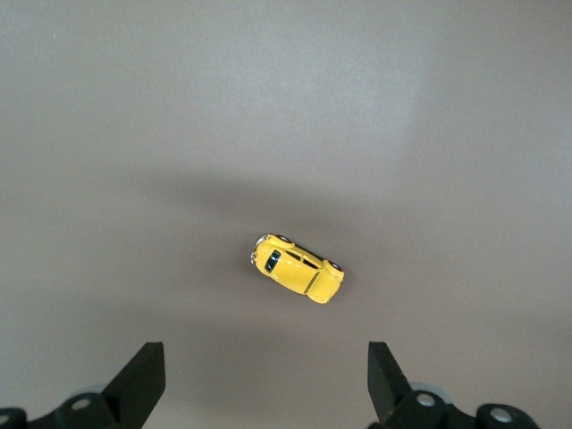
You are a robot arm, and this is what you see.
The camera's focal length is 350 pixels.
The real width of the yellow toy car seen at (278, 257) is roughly 47mm.
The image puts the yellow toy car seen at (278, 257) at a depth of 376mm.
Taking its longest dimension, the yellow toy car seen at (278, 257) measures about 106mm.
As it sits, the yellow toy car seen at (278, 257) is 36mm tall.
